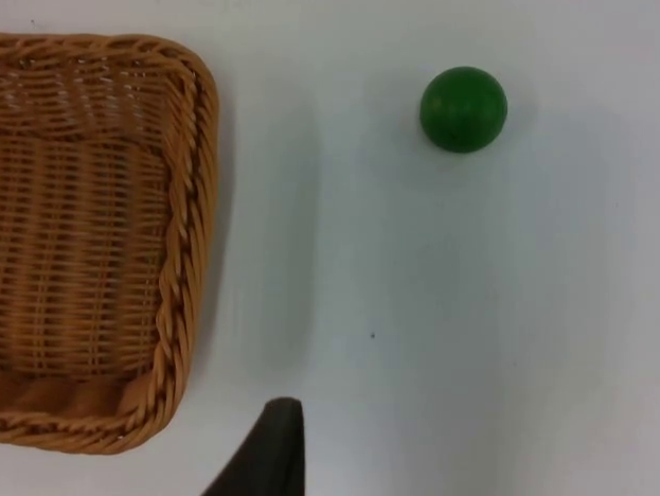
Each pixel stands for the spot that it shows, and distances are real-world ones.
- Can you measure point (55, 429) to point (566, 336)?
- 246 millimeters
- Estimate the distance between the camera and the small green ball at pixel (463, 108).
- 331 millimeters
- Depth-wise, which is further back, point (223, 366) or point (55, 429)?
- point (223, 366)
- Estimate how far from the lens point (86, 249) is.
- 340 millimeters
- Would point (339, 95) be farther from the viewpoint than point (135, 389)? (Y/N)
- Y
- Estimate the camera's range to point (390, 387).
- 331 millimeters
